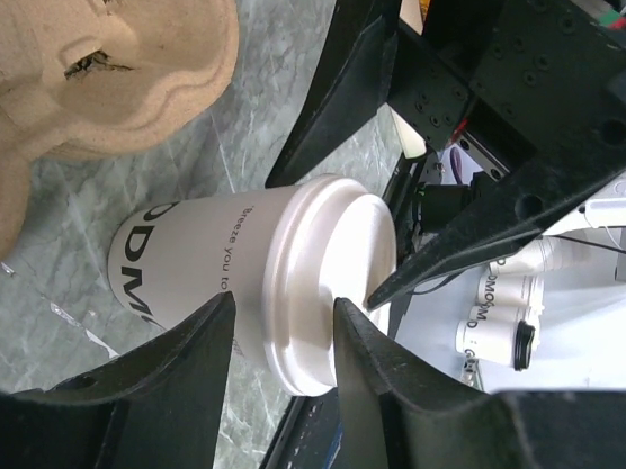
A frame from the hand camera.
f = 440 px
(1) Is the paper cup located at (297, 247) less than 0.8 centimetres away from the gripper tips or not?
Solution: No
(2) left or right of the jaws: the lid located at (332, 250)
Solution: Right
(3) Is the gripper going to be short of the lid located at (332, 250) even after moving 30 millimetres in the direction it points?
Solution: No
